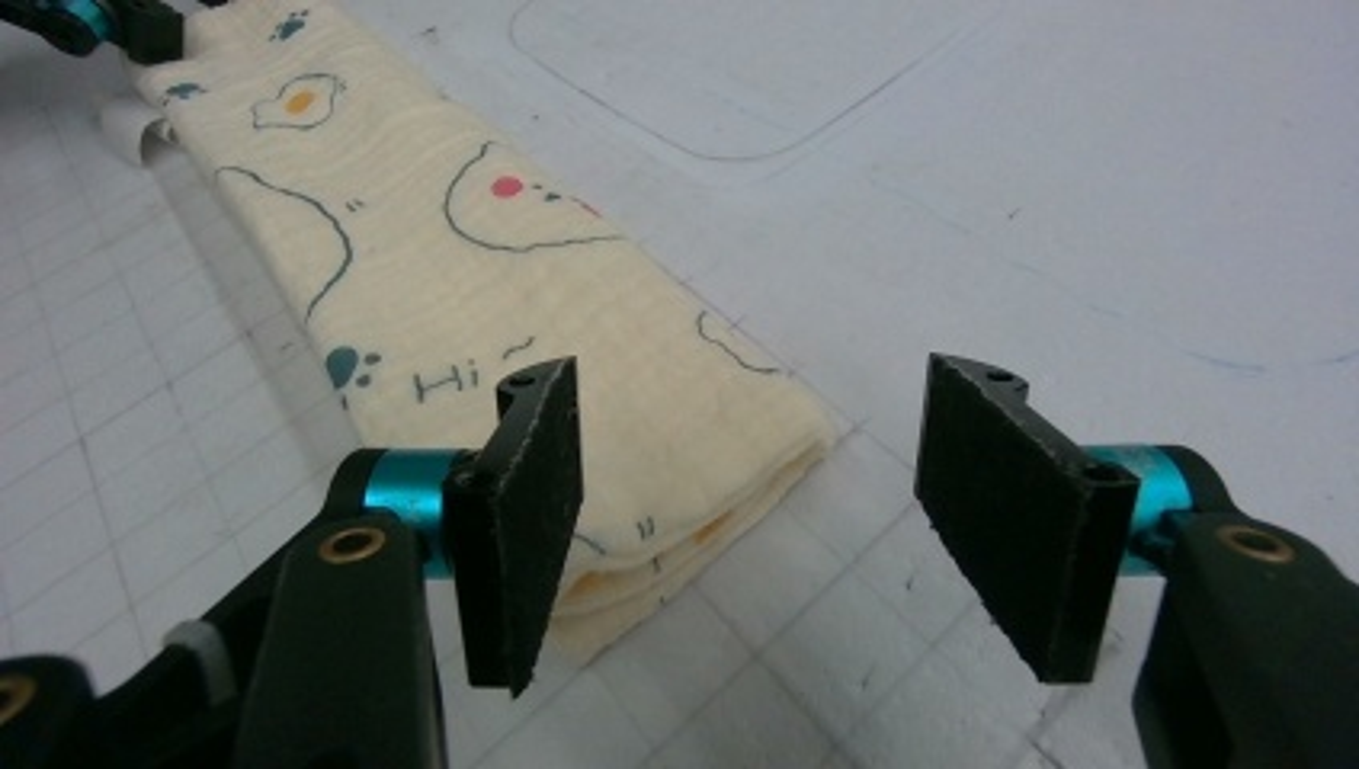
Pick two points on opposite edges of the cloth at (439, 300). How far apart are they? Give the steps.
True span ≈ 7.2 cm
Endpoints: (340, 397), (557, 187)
Span in the image = √((557 − 340)² + (397 − 187)²) = 302 px
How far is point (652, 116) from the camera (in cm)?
21.7
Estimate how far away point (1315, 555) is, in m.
0.062
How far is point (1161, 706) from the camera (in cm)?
6.4
